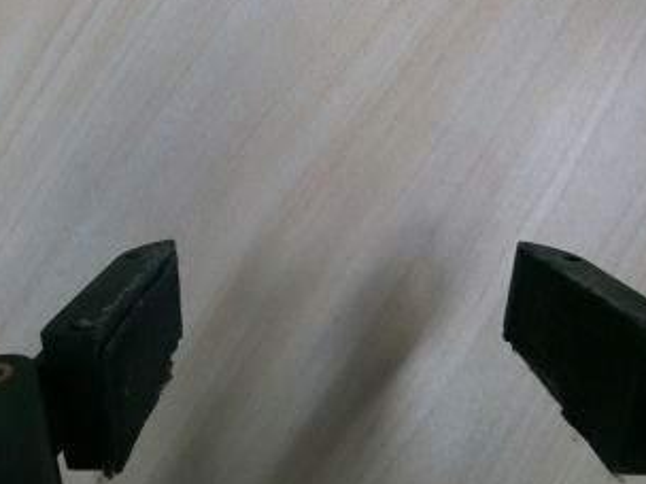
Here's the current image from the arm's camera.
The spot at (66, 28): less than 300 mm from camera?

Yes

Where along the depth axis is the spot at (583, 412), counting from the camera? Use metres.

The depth is 0.078 m.

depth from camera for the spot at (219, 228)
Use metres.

Roughly 0.128 m from the viewpoint.

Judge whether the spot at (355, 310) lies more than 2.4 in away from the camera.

Yes

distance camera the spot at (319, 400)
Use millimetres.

It's roughly 130 mm from the lens.

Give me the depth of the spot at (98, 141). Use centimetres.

Approximately 12.6 cm.

